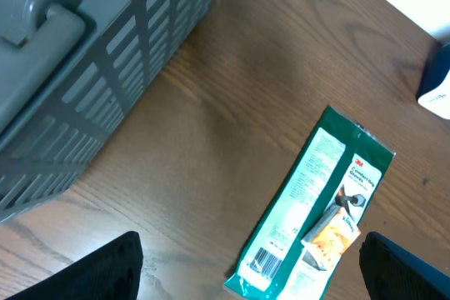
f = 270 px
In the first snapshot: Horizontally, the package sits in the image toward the right.
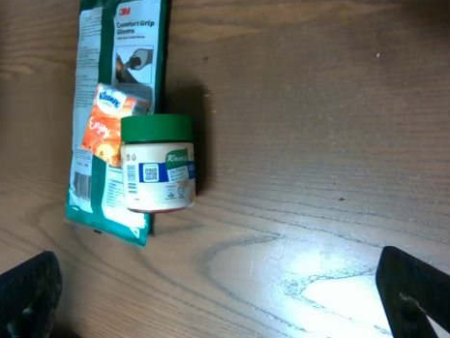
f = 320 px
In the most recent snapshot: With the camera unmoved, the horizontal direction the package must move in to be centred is right.
